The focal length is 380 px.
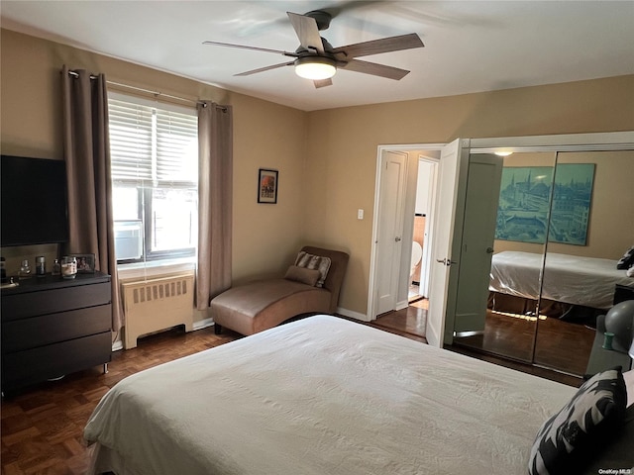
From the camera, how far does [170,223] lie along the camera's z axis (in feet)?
12.3

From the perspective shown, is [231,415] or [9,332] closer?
[231,415]

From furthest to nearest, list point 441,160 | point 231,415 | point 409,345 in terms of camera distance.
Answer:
point 441,160, point 409,345, point 231,415

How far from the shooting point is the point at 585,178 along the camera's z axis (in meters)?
3.13

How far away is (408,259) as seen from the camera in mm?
5184

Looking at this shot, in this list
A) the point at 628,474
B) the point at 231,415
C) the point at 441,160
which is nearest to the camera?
the point at 628,474

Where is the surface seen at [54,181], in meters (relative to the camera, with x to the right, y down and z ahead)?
(-1.90, -0.41, 2.77)

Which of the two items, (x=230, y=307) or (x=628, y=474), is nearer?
(x=628, y=474)

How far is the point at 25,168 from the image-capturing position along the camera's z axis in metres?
2.62

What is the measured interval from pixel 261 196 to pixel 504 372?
3238 millimetres

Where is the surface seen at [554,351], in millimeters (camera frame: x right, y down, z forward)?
(2156, 1040, 3465)

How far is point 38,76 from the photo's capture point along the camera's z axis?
110 inches

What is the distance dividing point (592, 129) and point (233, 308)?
3.49m

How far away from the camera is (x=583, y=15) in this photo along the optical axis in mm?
2074

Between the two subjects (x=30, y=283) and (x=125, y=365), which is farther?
(x=125, y=365)

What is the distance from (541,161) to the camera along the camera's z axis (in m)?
3.31

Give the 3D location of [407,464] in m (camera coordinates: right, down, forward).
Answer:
(0.31, 0.77, 1.29)

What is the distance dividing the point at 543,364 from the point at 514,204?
4.89 feet

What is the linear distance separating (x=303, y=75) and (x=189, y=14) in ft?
2.54

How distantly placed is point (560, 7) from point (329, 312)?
336 centimetres

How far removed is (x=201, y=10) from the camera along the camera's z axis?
2221 mm

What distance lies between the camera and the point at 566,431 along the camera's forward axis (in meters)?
1.14

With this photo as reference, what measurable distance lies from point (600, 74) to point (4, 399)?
498cm
